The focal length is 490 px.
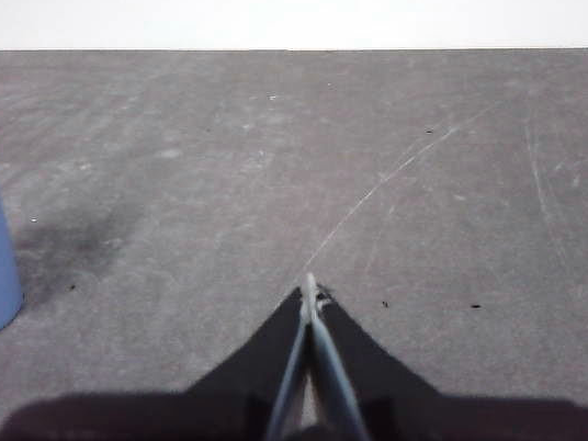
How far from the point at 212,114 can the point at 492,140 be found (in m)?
0.287

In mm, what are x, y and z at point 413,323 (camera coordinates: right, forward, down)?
(67, 280, 58)

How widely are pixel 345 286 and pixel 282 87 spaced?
1.164 ft

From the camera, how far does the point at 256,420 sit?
64 mm

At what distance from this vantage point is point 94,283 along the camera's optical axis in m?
0.321

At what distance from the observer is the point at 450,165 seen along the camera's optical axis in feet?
1.386

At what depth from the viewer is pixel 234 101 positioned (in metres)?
0.561

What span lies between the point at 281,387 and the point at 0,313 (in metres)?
0.264

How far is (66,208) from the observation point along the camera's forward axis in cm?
39.3

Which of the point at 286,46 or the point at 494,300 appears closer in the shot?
the point at 494,300

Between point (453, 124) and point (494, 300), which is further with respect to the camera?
point (453, 124)

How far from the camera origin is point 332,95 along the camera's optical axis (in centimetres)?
56.5

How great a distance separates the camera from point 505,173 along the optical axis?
15.99 inches

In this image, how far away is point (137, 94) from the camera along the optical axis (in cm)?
58.8

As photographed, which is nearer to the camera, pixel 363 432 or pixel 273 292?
pixel 363 432

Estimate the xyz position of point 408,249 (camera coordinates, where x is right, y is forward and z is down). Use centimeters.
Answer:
(7.7, 33.2, 2.0)

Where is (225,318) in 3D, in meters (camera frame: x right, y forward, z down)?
(-0.040, 0.291, 0.057)

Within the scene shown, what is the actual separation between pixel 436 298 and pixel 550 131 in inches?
10.60

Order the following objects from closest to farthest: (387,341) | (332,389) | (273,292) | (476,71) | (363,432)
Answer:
(363,432) < (332,389) < (387,341) < (273,292) < (476,71)

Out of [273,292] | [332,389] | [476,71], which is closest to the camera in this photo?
[332,389]

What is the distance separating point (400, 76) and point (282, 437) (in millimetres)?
579

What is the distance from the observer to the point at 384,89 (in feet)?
1.882

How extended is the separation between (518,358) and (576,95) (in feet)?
1.296
